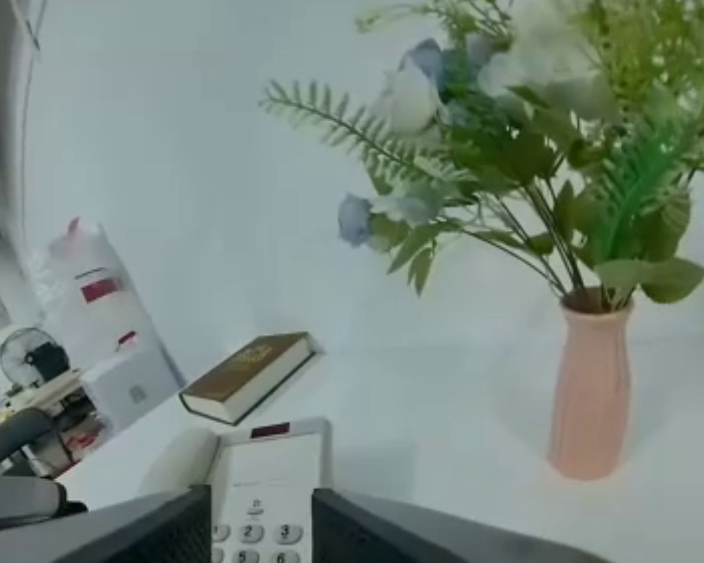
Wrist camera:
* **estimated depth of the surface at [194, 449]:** 20.8 cm.
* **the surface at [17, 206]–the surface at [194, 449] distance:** 313.5 cm.
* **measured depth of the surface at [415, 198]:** 16.4 cm.
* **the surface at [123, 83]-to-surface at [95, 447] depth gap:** 39.2 cm.
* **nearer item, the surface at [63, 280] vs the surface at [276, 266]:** The surface at [276, 266].
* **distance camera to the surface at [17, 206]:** 161.5 cm.
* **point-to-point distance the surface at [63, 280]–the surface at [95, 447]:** 86.0 cm.
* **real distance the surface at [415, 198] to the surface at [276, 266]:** 40.2 cm.
